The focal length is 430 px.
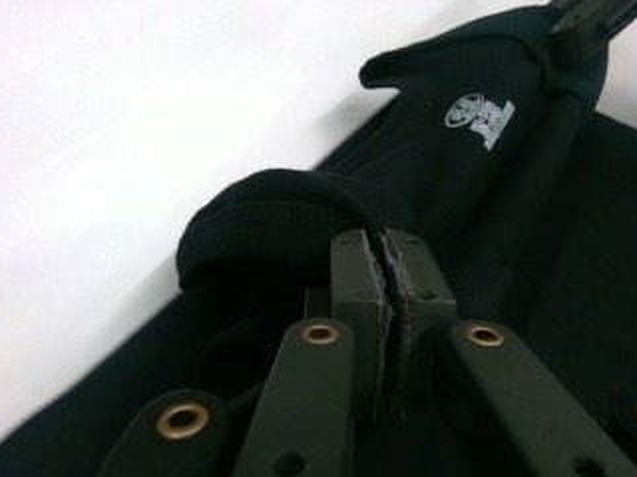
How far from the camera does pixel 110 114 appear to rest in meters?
0.246

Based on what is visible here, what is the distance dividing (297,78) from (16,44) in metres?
0.174

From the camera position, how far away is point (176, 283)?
0.189m

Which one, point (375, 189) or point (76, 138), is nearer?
point (375, 189)

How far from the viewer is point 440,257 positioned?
0.497ft

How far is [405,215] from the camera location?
0.139 metres

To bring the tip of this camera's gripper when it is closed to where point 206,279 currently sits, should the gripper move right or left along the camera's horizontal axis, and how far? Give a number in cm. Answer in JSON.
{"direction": "left", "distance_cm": 5.7}

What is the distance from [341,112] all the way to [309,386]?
0.235 meters

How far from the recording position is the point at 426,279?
87 mm

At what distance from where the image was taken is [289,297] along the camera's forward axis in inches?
6.38

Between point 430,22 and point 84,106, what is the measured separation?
277 millimetres

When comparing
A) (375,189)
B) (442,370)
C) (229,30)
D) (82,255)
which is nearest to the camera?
(442,370)

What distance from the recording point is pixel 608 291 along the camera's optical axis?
21.7 cm

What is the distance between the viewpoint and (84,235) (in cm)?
19.8

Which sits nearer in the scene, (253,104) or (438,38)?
(438,38)

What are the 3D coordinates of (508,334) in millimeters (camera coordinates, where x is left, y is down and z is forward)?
(-33, 17, 72)

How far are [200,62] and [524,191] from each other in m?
0.219

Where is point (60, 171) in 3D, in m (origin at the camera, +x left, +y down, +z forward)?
(0.127, -0.033, 0.218)

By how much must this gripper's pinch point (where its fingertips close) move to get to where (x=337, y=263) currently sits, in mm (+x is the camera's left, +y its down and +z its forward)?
(10, -2, -19)

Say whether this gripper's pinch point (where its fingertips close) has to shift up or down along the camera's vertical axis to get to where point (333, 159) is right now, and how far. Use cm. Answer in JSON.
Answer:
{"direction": "up", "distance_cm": 5.2}

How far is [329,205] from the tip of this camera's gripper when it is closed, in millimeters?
22

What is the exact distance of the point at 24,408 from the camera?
0.506 ft

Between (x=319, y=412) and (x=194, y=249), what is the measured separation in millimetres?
97

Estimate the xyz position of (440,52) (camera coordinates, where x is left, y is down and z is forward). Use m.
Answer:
(-0.059, -0.090, 0.206)

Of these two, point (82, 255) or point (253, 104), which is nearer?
point (82, 255)

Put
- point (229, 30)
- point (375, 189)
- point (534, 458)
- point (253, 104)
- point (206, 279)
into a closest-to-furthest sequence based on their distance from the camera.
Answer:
1. point (534, 458)
2. point (375, 189)
3. point (206, 279)
4. point (253, 104)
5. point (229, 30)

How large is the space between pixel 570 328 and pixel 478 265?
3.41 inches
